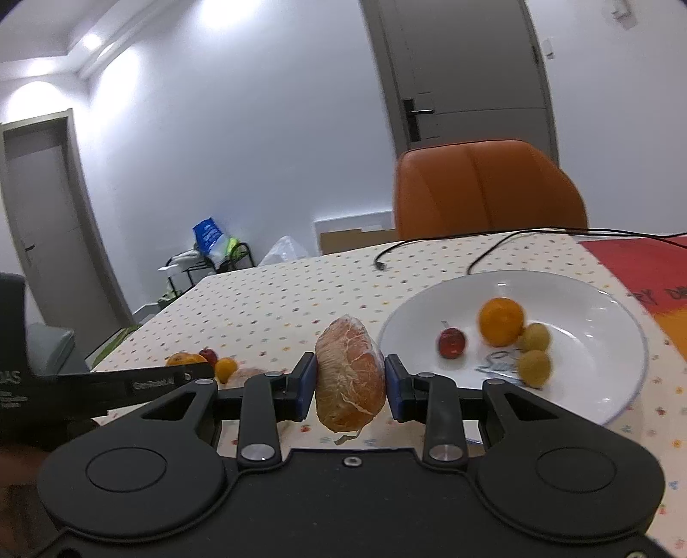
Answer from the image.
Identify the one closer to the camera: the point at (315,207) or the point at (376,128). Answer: the point at (376,128)
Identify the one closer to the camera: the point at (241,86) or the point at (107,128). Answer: the point at (241,86)
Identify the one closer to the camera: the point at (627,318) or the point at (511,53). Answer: the point at (627,318)
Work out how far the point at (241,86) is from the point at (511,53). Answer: around 1.52m
